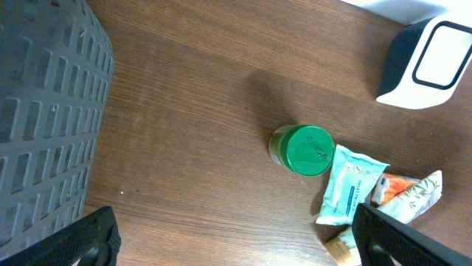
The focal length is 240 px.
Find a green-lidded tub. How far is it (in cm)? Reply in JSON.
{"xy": [300, 142], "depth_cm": 29.9}
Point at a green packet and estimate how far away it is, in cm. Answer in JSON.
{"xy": [356, 170], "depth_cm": 37.5}
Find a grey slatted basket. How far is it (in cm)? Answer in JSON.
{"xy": [56, 51], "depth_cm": 17.8}
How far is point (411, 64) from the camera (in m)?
0.34
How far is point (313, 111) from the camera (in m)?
0.39
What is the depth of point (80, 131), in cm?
25.9
